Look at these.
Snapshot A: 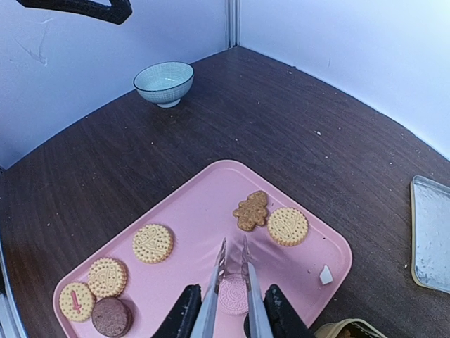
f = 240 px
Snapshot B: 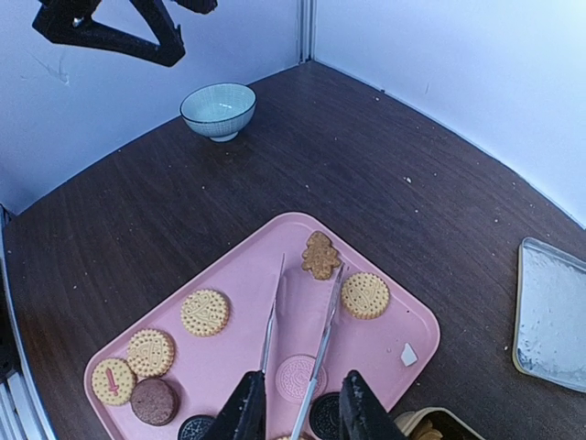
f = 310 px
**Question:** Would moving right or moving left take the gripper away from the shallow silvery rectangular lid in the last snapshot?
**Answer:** left

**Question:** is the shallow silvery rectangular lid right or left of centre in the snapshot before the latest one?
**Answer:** right

